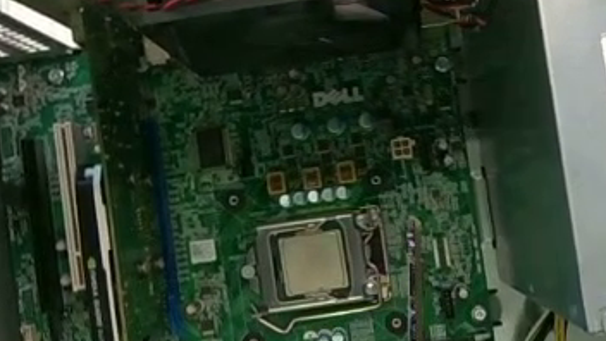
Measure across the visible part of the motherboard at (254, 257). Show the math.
Actual size ≈ 24.3 cm
Endpoints: (14, 277), (479, 240)
Size in pixels = sqrt((479 - 14)^2 + (277 - 240)^2) = 466 px
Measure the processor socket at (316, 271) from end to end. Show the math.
Actual size ≈ 6.6 cm
Endpoints: (259, 281), (387, 259)
Size in pixels = sqrt((387 - 259)^2 + (281 - 259)^2) = 130 px
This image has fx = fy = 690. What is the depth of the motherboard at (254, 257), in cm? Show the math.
Depth = focal length * actual size / size in pixels = 690 * 24.3 / 466 = 36.0 cm
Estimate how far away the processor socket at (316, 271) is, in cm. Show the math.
Depth = focal length * actual size / size in pixels = 690 * 6.6 / 130 = 35.0 cm
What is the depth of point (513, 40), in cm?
25.8
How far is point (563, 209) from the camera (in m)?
0.226
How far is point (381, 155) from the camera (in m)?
0.359
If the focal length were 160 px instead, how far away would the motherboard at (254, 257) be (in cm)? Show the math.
Depth = focal length * actual size / size in pixels = 160 * 24.3 / 466 = 8.3 cm
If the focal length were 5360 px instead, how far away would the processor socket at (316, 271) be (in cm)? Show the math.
Depth = focal length * actual size / size in pixels = 5360 * 6.6 / 130 = 272.1 cm
